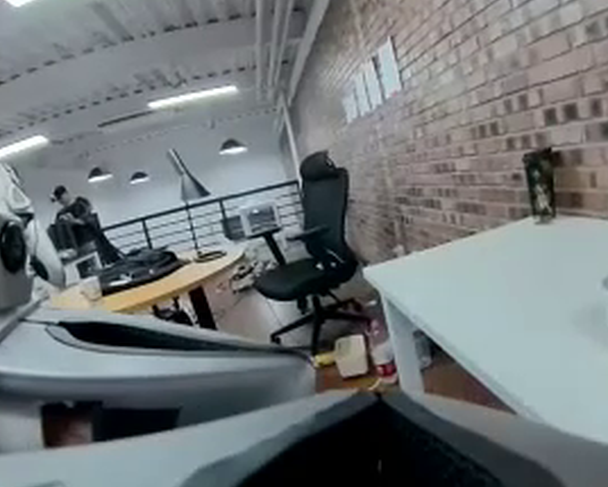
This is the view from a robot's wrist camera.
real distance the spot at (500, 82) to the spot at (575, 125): 0.34 m
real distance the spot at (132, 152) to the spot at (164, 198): 0.85 m
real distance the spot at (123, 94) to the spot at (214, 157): 1.80 m
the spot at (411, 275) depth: 0.70 m
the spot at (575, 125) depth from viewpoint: 0.68 m
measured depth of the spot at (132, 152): 5.07 m
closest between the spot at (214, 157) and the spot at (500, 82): The spot at (500, 82)
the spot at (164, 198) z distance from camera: 5.23 m
